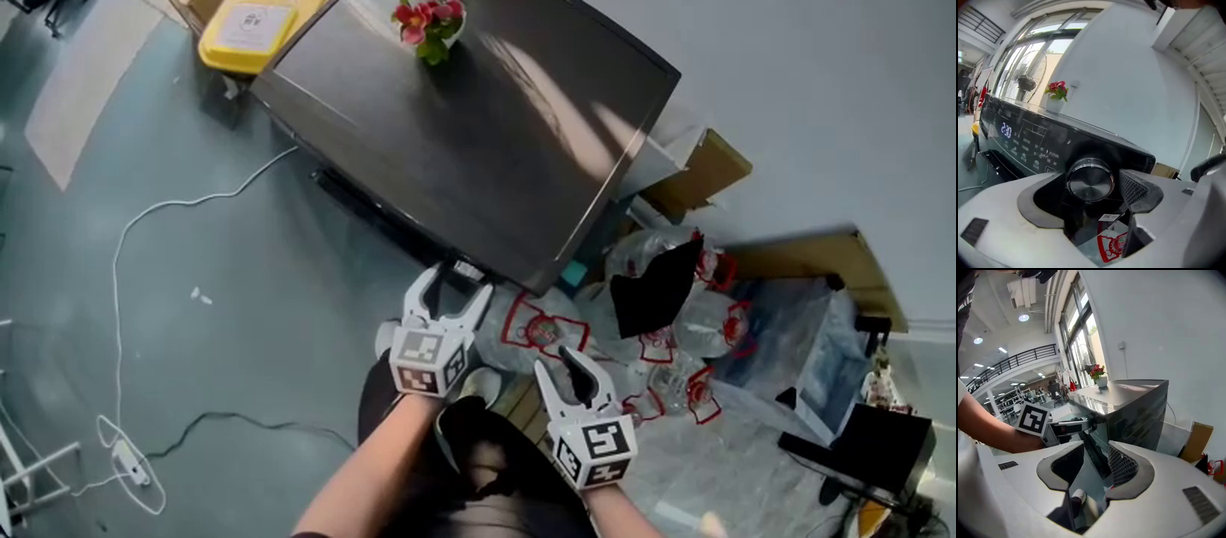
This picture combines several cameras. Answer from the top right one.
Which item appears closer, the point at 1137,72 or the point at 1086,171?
the point at 1086,171

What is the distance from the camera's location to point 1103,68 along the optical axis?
0.792 m

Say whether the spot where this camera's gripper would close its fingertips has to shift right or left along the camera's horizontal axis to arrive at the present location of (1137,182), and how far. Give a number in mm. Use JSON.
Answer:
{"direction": "right", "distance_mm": 43}

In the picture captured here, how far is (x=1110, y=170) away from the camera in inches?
4.47

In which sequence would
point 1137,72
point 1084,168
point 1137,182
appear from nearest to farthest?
point 1137,182
point 1084,168
point 1137,72

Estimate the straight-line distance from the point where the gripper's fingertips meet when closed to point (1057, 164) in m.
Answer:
0.064

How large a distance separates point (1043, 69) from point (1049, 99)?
1578 millimetres

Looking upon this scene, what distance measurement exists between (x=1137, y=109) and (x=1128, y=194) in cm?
94.2

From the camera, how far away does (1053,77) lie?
83.1cm

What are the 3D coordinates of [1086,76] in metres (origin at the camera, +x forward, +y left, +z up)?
(0.821, 0.073, 0.687)

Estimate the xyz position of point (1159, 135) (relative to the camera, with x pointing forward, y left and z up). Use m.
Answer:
(0.821, -0.850, -0.025)

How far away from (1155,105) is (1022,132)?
118.0 cm

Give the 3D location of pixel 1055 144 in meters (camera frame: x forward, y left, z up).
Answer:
(0.109, 0.053, -0.015)

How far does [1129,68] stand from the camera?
76.2 centimetres

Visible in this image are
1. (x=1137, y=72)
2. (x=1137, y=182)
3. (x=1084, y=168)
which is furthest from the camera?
(x=1137, y=72)

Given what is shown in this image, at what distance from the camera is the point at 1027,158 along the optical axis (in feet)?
0.355

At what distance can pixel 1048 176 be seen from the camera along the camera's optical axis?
9.0 centimetres

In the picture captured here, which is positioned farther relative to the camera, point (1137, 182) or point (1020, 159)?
point (1020, 159)

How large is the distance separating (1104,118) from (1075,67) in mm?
751

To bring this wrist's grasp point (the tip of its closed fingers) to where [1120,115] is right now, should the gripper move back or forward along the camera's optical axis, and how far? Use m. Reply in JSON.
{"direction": "forward", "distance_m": 0.728}

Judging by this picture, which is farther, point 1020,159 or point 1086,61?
point 1086,61

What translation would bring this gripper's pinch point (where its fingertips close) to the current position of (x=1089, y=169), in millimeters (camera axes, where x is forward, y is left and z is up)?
(-6, 12, 2)

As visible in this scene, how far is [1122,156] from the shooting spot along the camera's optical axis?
110 mm

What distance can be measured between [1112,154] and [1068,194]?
0.365 ft

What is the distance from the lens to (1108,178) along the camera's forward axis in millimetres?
105

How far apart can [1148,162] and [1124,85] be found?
96.5cm

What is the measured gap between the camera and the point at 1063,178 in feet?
0.351
